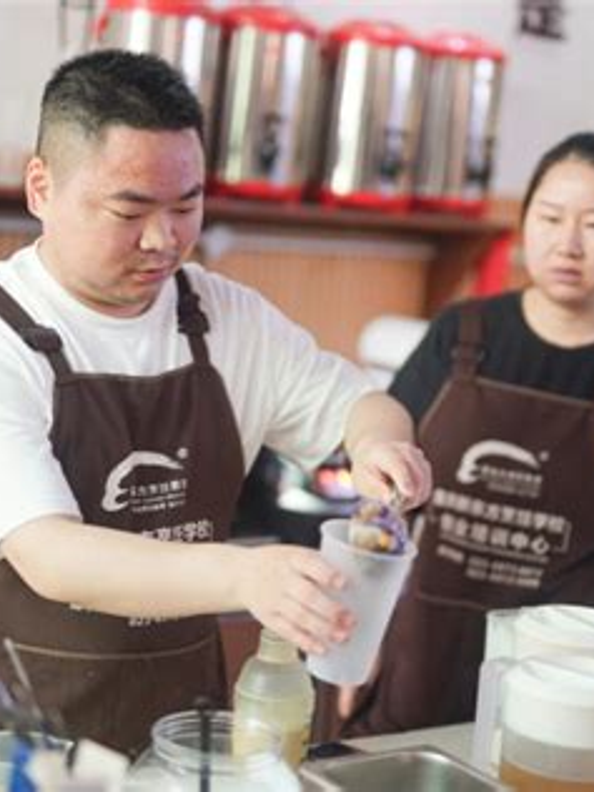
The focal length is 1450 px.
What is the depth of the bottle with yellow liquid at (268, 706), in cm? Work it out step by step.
Opposite edges: (266, 628), (246, 756)
Actual span ≈ 13.9 cm
Span in the image = sqrt((266 - 246)^2 + (756 - 628)^2) = 130 px
Depth = focal length * actual span / span in the image = 1450 * 13.9 / 130 = 155.0 cm
